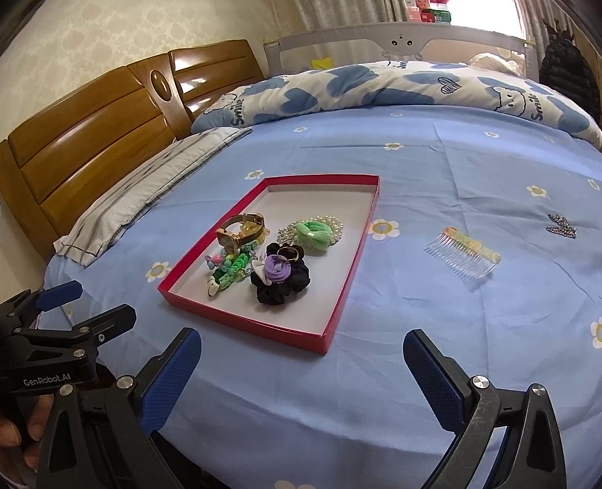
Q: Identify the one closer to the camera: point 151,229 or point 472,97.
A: point 151,229
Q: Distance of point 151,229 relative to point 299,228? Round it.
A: 37 centimeters
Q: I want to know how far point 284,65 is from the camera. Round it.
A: 149 centimeters
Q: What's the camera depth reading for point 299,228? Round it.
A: 29 centimeters
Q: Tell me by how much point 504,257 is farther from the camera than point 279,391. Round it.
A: 5 centimeters
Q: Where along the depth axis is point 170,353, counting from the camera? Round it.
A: 8 centimeters
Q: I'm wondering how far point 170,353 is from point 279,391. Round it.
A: 12 centimeters
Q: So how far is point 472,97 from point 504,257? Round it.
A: 79 centimeters
